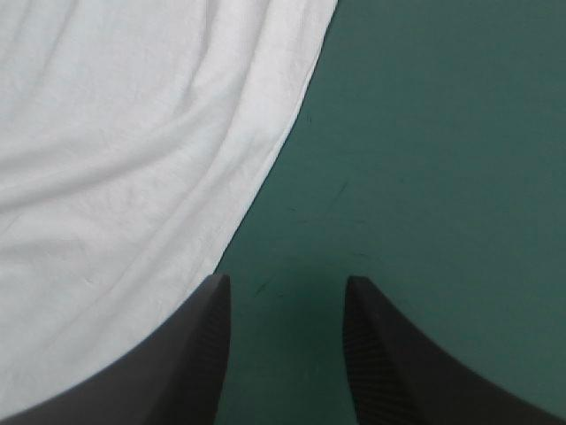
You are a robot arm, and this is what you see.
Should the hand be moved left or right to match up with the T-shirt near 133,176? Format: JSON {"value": "left"}
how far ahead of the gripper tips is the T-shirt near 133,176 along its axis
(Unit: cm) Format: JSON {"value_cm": 17.5}
